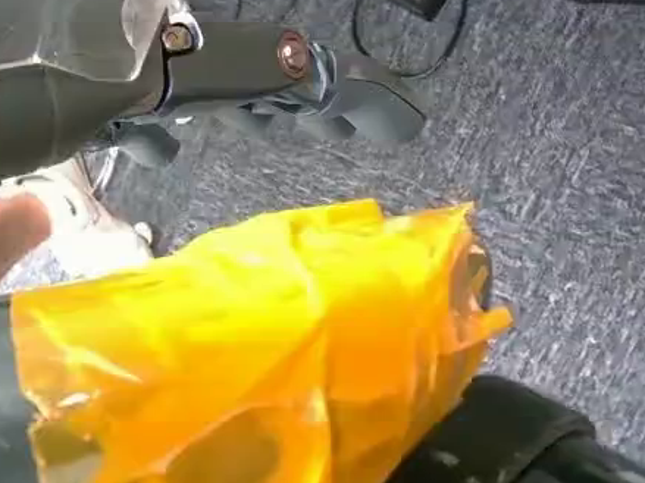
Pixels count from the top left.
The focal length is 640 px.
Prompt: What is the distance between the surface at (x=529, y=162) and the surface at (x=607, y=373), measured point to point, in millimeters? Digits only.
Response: 256

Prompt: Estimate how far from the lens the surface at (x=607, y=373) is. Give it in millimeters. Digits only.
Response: 692

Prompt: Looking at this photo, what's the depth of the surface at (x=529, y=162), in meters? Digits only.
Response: 0.790

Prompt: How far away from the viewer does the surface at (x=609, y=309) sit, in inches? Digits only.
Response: 27.8

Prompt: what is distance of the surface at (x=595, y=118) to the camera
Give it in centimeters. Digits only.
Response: 75.9

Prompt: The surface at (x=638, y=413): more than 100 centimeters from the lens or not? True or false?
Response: false

